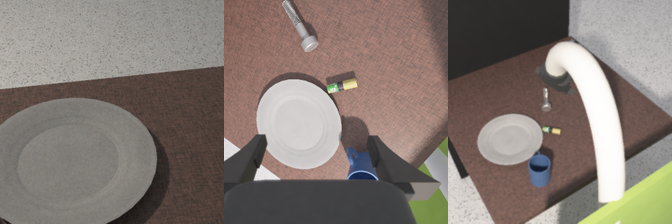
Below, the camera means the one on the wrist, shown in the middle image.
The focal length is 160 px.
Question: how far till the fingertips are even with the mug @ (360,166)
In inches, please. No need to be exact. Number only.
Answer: 5

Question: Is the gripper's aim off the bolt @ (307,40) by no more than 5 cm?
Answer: yes

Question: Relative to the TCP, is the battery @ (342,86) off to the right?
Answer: yes

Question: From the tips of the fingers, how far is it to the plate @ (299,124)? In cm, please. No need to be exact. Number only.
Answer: 32

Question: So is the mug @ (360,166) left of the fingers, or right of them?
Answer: right

